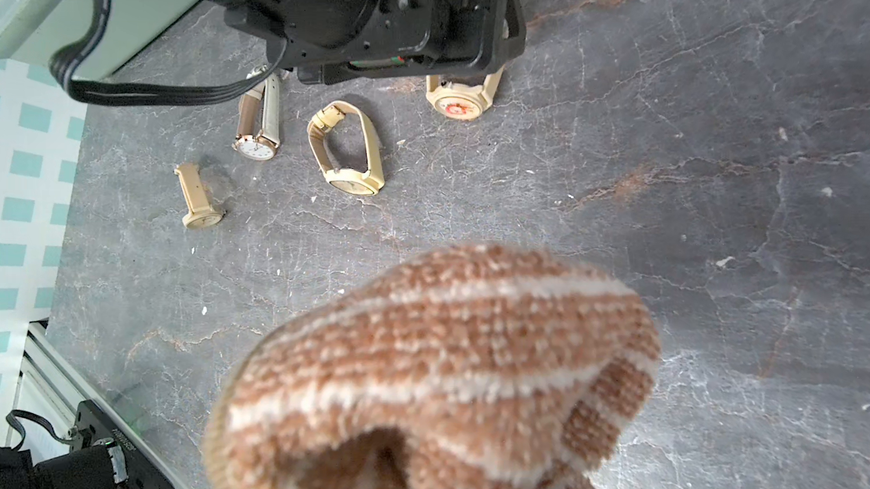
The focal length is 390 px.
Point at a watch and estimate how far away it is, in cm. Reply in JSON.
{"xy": [354, 182], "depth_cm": 28.0}
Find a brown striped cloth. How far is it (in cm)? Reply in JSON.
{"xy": [401, 453], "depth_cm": 6.4}
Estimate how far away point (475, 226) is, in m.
0.255
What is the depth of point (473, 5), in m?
0.162
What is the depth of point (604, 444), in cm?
8.3
